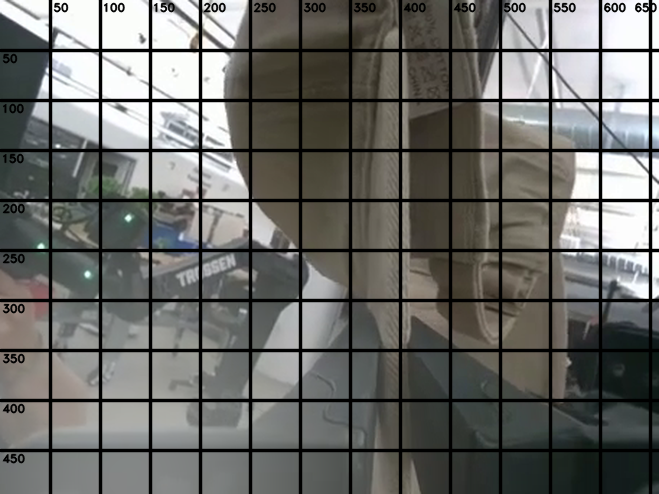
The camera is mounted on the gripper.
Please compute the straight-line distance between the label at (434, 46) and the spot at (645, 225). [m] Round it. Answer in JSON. {"estimate_m": 4.5}
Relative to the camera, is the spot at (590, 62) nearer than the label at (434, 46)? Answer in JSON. {"estimate": false}
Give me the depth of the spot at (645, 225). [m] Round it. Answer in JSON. {"estimate_m": 3.8}
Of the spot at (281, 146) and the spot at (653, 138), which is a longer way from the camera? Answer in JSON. {"estimate": "spot at (653, 138)"}
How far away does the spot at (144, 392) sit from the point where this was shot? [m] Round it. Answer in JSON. {"estimate_m": 3.3}
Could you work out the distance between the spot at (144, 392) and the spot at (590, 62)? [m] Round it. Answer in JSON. {"estimate_m": 3.8}
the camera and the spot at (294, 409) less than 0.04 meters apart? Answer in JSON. {"estimate": false}
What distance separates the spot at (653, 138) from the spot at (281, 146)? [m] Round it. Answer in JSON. {"estimate_m": 4.2}
